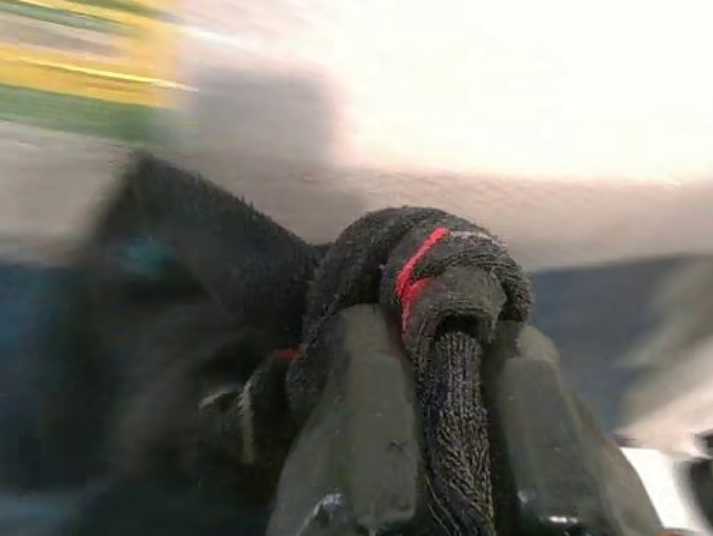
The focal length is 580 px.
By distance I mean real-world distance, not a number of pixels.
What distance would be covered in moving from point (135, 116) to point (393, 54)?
0.079 meters

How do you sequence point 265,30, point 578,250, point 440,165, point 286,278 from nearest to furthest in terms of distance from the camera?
point 286,278, point 265,30, point 440,165, point 578,250

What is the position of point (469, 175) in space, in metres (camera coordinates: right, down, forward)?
(0.046, -0.037, 0.231)

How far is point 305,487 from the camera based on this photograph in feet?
0.202

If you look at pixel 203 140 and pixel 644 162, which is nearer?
pixel 203 140

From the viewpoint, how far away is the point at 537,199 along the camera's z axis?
0.843 feet

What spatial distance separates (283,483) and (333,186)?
0.522 ft

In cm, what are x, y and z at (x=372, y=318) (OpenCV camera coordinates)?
(0.2, 0.7, 8.4)

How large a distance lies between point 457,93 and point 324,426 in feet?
0.512

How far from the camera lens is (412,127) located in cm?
20.2

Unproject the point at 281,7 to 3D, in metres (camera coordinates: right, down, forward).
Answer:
(-0.020, -0.070, 0.157)

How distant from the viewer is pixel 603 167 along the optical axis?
0.253m

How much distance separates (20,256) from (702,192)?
329mm

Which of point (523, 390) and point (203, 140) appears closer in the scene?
point (523, 390)

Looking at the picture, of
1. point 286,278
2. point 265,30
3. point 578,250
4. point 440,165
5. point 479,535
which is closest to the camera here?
point 479,535

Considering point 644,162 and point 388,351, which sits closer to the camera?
point 388,351

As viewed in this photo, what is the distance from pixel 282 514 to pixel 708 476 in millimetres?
377

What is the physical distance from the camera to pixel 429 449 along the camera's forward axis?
6.6cm

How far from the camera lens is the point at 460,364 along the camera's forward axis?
0.240 ft

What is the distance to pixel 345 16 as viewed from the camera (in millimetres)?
164

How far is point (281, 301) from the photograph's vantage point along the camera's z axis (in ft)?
0.380

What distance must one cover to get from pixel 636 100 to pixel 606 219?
0.081 m

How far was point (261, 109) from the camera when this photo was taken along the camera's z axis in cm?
18.0
